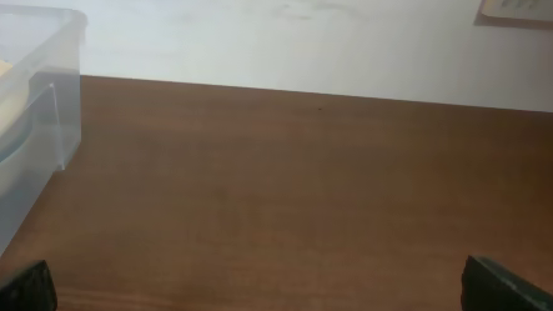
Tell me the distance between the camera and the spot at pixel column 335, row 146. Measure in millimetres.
494 millimetres
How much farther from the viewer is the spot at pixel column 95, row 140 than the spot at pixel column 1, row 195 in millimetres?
156 millimetres
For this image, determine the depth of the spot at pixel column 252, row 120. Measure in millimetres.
525 millimetres
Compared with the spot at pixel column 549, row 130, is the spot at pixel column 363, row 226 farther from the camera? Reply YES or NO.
NO
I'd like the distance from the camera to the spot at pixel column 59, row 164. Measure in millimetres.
386 millimetres
